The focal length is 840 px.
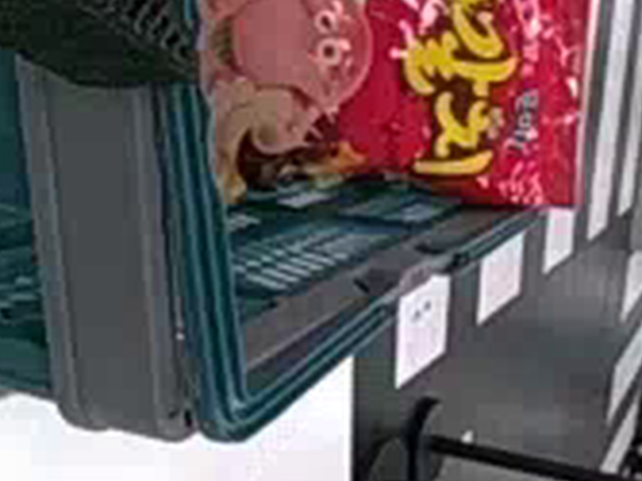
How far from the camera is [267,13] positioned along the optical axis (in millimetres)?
353

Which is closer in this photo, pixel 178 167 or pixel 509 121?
pixel 178 167

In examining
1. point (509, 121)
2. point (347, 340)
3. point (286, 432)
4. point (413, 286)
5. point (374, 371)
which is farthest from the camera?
point (374, 371)

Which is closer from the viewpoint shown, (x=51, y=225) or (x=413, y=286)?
(x=51, y=225)

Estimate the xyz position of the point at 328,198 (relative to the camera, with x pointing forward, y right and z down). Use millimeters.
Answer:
(458, 6, -22)

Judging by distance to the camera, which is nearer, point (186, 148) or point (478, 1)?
point (186, 148)

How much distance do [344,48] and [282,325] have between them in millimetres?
140

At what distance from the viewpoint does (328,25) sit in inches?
14.00

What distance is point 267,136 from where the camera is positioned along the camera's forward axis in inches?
14.40

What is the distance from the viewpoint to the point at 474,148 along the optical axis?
391 millimetres

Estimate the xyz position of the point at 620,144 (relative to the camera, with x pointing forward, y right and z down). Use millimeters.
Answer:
(5328, 1971, -654)

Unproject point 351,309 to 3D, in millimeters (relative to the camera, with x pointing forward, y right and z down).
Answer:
(286, 11, 23)

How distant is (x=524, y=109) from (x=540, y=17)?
0.140 ft

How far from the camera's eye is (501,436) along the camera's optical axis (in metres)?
3.826

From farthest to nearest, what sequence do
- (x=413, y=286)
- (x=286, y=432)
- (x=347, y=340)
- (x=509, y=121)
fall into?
(x=286, y=432)
(x=509, y=121)
(x=413, y=286)
(x=347, y=340)

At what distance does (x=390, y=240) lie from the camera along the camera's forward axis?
0.378 m

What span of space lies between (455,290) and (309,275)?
272.6 centimetres

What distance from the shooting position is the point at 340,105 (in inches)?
14.43

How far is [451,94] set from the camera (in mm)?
373

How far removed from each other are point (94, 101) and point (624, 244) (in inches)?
249.28

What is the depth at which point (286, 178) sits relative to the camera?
0.384 m

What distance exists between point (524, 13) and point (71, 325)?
0.258 m

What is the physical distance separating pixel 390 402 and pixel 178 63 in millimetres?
2485
